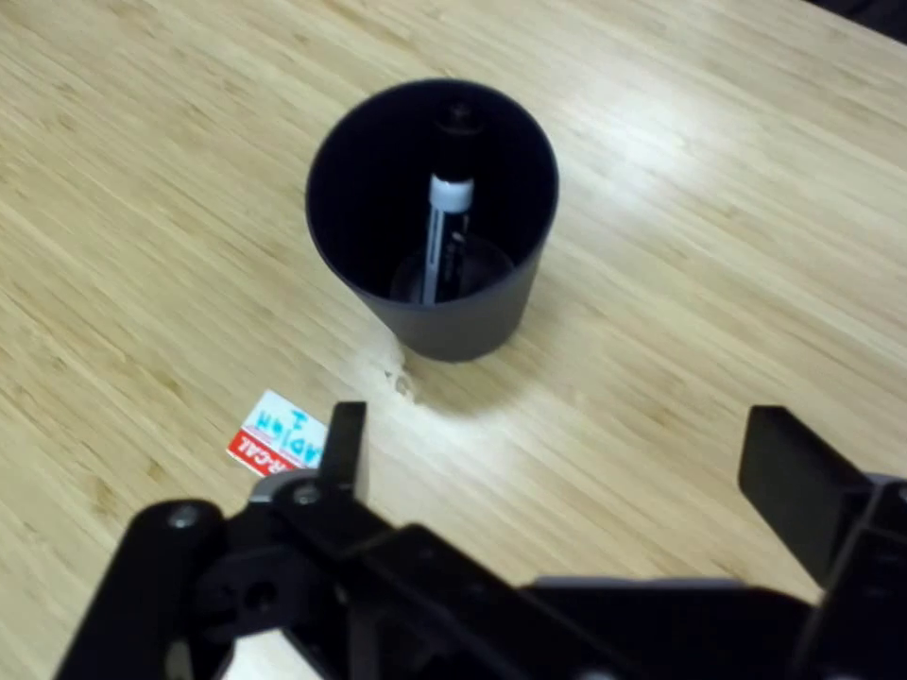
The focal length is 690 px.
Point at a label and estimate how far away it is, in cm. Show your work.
Location: (276, 445)
Opposite edges: (260, 474), (302, 410)
Span in pixels = √((302 − 260)² + (474 − 410)²) = 77 px
True span ≈ 3.7 cm
Distance from the camera = focal length × true span / span in pixels = 690 × 3.7 / 77 = 33.2 cm
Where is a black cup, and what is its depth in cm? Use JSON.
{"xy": [368, 178], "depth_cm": 27.4}
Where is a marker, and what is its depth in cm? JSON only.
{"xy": [456, 124], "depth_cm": 24.4}
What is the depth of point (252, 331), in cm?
35.9
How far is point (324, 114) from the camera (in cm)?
38.3
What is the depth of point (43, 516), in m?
0.348
